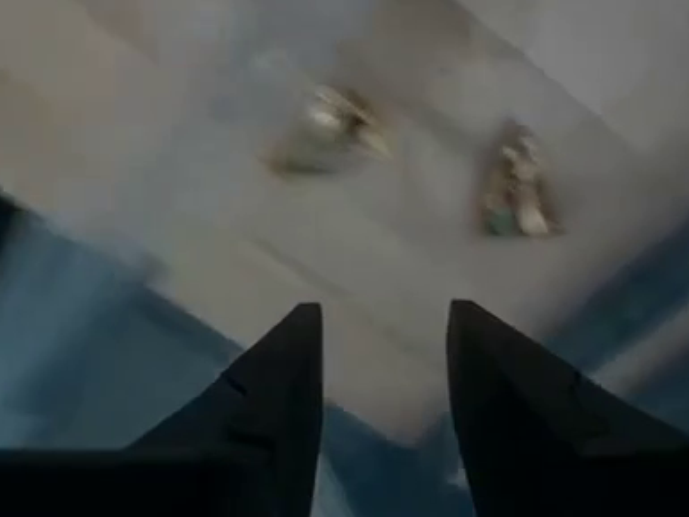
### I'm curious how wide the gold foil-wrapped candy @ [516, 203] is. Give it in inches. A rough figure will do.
1 in wide.

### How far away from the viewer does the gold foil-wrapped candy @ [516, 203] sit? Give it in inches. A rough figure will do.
I'd say 9 in.

